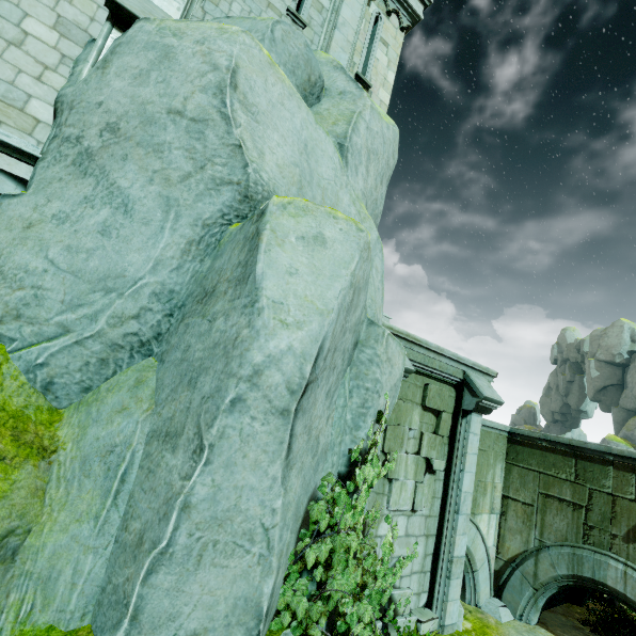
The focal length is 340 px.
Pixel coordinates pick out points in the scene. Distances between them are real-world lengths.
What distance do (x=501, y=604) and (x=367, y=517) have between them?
19.8 feet

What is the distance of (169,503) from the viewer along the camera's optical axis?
8.89ft

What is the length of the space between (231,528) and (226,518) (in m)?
0.10

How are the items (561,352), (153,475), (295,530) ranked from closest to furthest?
(153,475), (295,530), (561,352)

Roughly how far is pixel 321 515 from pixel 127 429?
202 centimetres

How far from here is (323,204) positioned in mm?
5003

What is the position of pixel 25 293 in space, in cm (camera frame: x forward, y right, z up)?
(356, -299, 24)

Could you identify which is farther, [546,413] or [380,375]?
[546,413]

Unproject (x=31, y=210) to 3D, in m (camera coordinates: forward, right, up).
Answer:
(3.83, -3.14, 1.18)

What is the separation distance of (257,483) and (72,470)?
72.7 inches

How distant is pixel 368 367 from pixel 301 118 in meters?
3.59

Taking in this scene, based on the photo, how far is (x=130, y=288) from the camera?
366 cm

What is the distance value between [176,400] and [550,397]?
61741mm

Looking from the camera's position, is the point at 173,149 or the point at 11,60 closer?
the point at 173,149

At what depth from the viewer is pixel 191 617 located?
2.66 meters

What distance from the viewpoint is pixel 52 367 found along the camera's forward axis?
138 inches

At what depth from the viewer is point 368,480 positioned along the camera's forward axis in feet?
12.8

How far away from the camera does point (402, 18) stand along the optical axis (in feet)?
30.1

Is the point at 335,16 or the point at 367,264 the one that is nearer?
the point at 367,264

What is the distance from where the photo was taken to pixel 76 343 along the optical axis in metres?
3.53

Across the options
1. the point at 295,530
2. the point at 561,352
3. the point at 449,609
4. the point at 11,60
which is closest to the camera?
the point at 295,530

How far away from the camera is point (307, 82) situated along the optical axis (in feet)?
19.5

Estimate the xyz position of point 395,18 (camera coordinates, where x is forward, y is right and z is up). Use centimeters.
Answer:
(910, 207, 797)
